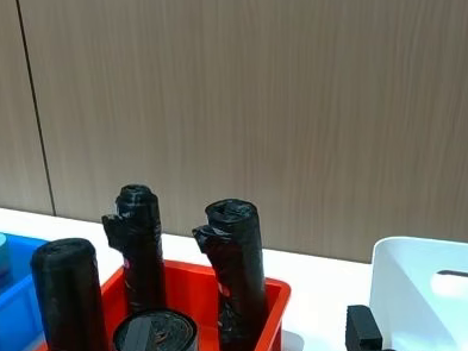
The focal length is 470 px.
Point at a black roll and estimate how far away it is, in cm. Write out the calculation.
Pixel: (66, 273)
Opposite edges: (46, 339), (104, 331)
Apparent size = √((104 - 46)² + (339 - 331)²) = 59 px
Actual size ≈ 4.2 cm
Distance = focal length · actual size / apparent size = 470 · 4.2 / 59 = 33.5 cm
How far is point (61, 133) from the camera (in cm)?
69.4
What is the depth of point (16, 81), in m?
0.682
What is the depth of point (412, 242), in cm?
43.6
